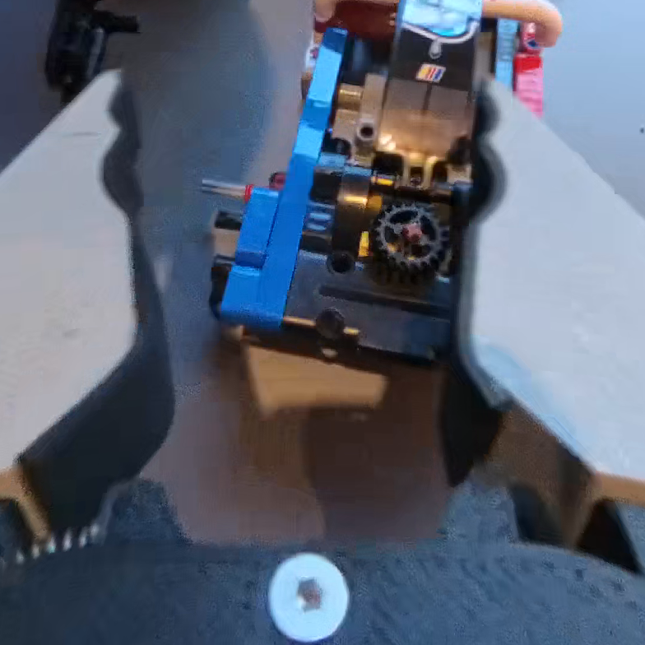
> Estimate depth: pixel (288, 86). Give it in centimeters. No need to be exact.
25
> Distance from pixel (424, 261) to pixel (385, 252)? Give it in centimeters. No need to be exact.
1
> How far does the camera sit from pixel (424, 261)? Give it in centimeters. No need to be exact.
17
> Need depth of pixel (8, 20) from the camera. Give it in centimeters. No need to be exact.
26
